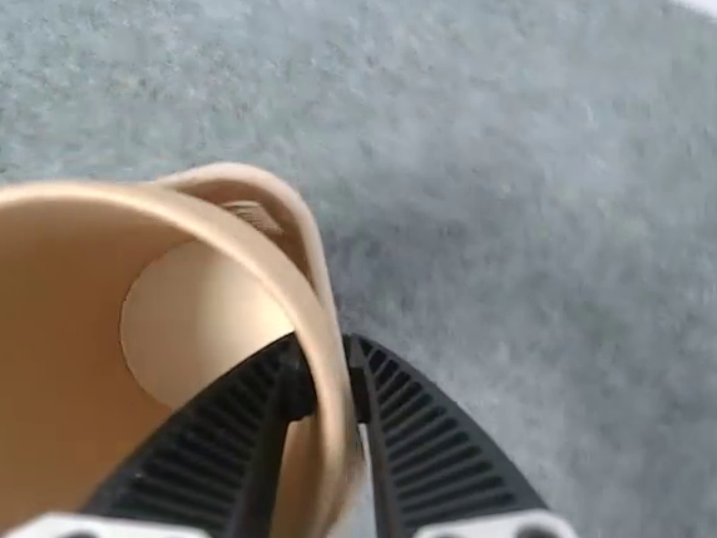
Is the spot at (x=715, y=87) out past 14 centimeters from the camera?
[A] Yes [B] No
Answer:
[A] Yes
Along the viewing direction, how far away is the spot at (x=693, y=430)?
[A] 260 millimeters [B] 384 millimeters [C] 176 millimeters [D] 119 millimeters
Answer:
[A] 260 millimeters
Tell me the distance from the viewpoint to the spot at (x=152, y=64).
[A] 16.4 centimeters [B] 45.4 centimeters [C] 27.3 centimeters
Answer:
[C] 27.3 centimeters
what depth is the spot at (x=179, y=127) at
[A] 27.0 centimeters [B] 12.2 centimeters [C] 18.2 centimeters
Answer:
[A] 27.0 centimeters
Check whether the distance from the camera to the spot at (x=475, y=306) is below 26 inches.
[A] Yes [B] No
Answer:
[A] Yes
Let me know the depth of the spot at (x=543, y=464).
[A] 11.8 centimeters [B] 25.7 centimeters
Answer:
[B] 25.7 centimeters
